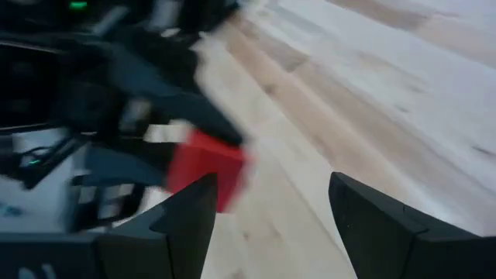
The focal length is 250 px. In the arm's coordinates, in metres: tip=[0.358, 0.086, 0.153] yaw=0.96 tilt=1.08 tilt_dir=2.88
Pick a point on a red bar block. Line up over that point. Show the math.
Red bar block: pixel (205, 156)
Spot straight below the gripper: (361, 252)
Error right in the picture ≈ -0.023 m
Error up in the picture ≈ 0.010 m
Picture right, in the arm's axes = (cos(yaw), sin(yaw)) = (cos(0.96), sin(0.96)) = (0.574, 0.819)
Picture up, in the arm's axes = (-sin(yaw), cos(yaw)) = (-0.819, 0.574)
Move = error right × picture right + error up × picture up = -0.023 × (0.574, 0.819) + 0.010 × (-0.819, 0.574) = (-0.021, -0.013) m
Goal = tip + move = (0.358, 0.086) + (-0.021, -0.013) = (0.337, 0.073) m
Length of the move = √((-0.021)² + (-0.013)²) = 0.025 m
Lined up to begin with (within 0.02 m)? 0.025 ≥ 0.02, so no
